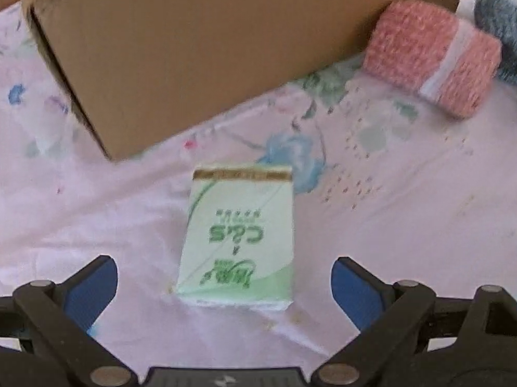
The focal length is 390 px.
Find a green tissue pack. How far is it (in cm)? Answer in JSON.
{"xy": [235, 260], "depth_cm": 15.0}
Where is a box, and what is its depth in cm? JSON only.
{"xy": [152, 51], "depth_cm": 15.6}
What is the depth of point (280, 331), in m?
0.16
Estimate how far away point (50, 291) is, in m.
0.10
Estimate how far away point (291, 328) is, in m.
0.16
